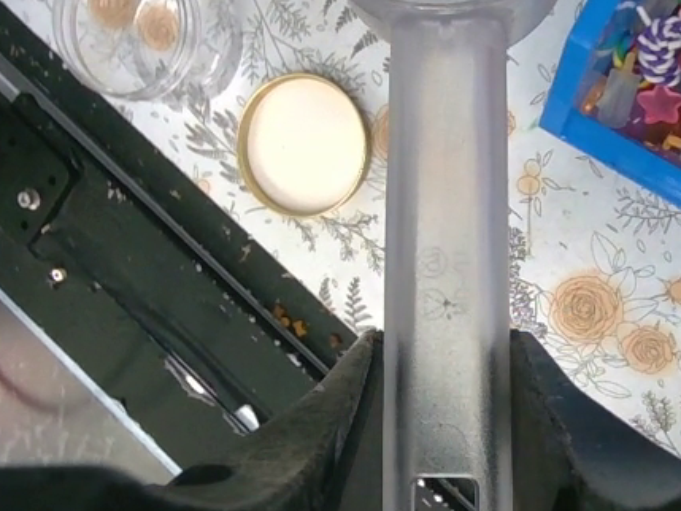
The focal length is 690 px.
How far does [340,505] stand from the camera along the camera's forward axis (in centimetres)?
7.8

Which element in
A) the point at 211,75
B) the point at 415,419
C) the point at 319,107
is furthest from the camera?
the point at 211,75

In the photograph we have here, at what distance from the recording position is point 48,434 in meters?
0.53

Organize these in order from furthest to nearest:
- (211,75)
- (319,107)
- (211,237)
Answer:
(211,237), (211,75), (319,107)

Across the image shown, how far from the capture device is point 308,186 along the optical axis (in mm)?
430

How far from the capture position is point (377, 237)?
0.42 meters

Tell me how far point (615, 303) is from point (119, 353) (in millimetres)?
332

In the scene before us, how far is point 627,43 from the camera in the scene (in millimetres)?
308

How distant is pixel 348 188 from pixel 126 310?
18.3 centimetres

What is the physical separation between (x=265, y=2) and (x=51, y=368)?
11.78 inches

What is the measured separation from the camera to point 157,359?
1.598 feet

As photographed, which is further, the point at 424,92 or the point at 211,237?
the point at 211,237

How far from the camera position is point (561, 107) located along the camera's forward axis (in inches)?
11.68

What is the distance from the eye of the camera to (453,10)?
0.14 meters

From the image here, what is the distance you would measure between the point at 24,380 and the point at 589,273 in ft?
1.34

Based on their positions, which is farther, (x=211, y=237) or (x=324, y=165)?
(x=211, y=237)

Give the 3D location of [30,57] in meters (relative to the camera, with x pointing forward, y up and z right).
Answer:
(0.506, 0.135, -0.207)

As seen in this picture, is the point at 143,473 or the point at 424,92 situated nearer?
the point at 424,92

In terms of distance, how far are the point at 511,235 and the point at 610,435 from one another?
314 mm

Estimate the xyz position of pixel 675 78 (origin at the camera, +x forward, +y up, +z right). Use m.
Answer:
(0.302, 0.084, 0.157)

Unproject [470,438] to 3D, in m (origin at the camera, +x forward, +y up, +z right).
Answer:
(0.122, -0.033, 0.024)

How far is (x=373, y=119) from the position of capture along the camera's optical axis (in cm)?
41.2

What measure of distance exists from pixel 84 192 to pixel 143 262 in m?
0.06
